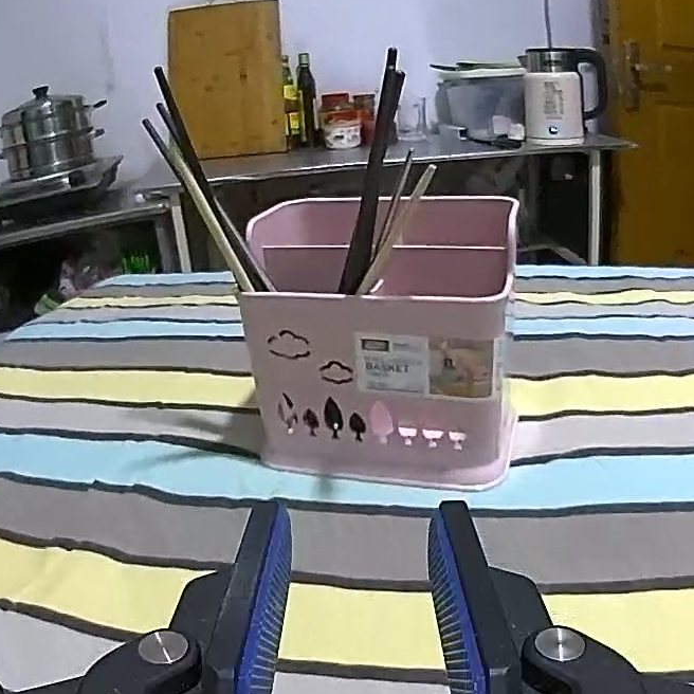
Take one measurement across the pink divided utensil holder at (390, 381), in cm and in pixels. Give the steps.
True size ≈ 13.8 cm
Edges: (246, 339), (505, 343)
Size in pixels = √((505 - 246)² + (343 - 339)²) = 259 px
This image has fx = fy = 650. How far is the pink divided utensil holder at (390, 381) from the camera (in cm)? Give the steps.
Distance = focal length × true size / size in pixels = 650 × 13.8 / 259 = 34.6 cm
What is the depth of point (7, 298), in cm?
144.9
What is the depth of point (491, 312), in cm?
30.4
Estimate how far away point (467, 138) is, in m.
1.609
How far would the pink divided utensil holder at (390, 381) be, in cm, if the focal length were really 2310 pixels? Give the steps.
Distance = focal length × true size / size in pixels = 2310 × 13.8 / 259 = 123.1 cm
